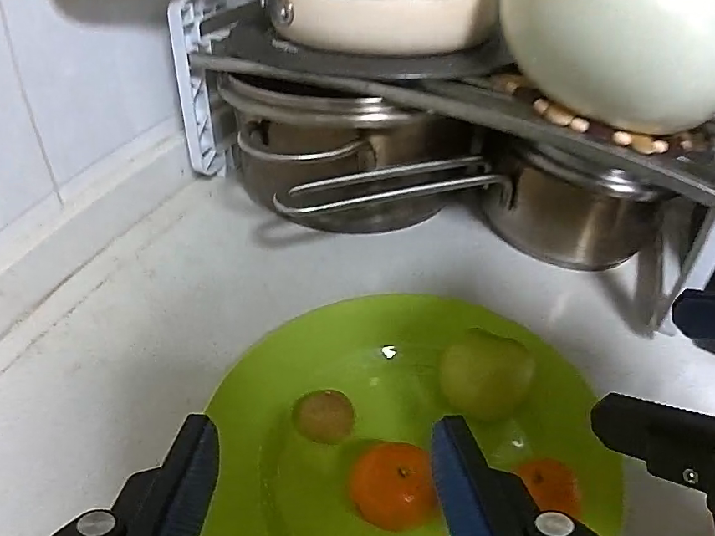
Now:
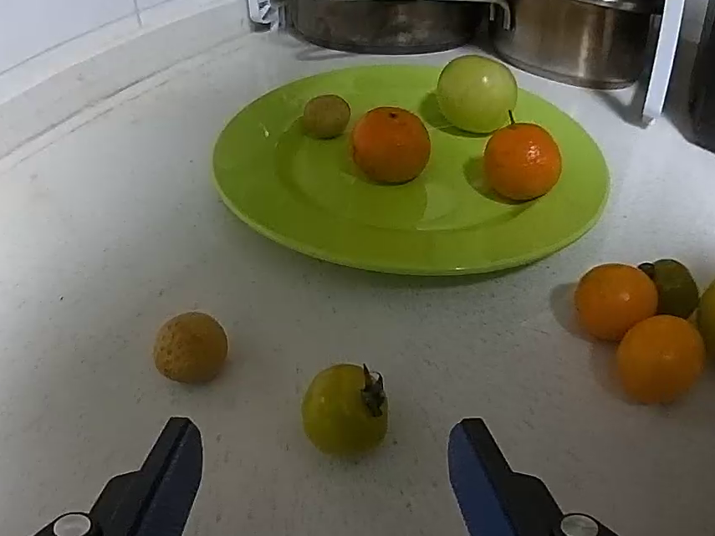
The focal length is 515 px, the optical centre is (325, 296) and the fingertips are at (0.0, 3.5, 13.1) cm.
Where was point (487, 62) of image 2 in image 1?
[502, 346]
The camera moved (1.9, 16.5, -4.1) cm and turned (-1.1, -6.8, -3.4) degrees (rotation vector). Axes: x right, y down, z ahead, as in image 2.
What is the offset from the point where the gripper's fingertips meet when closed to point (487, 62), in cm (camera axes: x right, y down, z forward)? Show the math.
Same point in image 1: (502, 346)
Lens distortion: too large to triangulate
Estimated depth ≈ 27.5 cm
Right of the camera ≈ 9.8 cm
Down from the camera ≈ -14.1 cm
From the fingertips = (right, down, depth) - fingertips = (9.8, -14.1, 27.5) - (0.0, 3.5, 13.1) = (9.8, -17.6, 14.4) cm
Between the fingers? no
